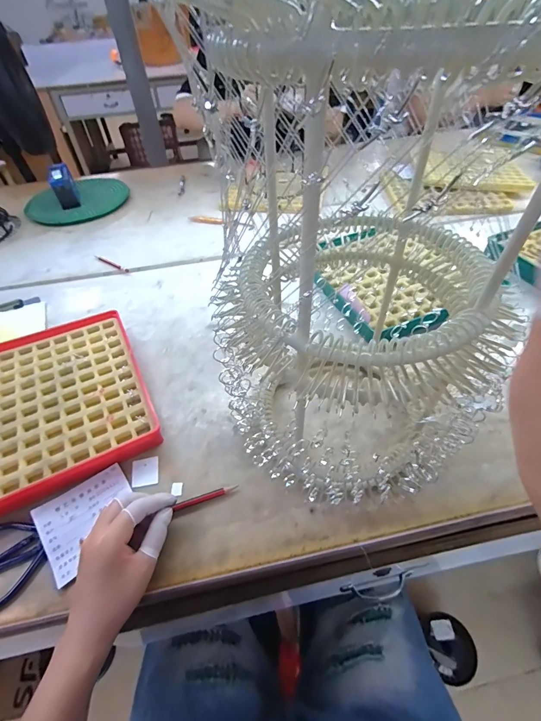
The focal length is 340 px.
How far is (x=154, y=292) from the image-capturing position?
25.25 inches

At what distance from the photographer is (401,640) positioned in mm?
447

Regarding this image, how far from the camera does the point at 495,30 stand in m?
0.10

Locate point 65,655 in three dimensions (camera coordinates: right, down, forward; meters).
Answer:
(-0.166, 0.239, 0.274)

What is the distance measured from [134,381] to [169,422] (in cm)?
7.9

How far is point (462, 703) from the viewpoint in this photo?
2.592 feet

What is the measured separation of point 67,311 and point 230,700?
628mm

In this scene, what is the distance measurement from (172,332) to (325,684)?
529 mm

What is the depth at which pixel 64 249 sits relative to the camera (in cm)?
72.5

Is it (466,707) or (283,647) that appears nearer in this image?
(283,647)

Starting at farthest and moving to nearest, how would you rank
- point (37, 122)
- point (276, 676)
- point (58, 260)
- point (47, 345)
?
point (37, 122) > point (58, 260) > point (47, 345) > point (276, 676)

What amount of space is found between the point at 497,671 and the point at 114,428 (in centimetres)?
101.0

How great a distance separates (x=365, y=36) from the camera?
0.363 feet

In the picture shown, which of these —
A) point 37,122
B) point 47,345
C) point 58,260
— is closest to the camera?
point 47,345

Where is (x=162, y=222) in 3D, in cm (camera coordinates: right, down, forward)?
(-26.4, -33.9, 82.8)

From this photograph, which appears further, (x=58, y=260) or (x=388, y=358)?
(x=58, y=260)

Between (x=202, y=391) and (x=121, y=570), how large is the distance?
237mm

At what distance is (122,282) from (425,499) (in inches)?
24.62

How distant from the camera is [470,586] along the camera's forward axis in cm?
85.5

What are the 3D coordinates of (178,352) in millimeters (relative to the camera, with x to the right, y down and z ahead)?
(-146, -13, 539)

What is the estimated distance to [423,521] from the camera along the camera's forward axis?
35.5cm

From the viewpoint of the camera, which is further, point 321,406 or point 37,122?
point 37,122

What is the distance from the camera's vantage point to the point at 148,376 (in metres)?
0.50
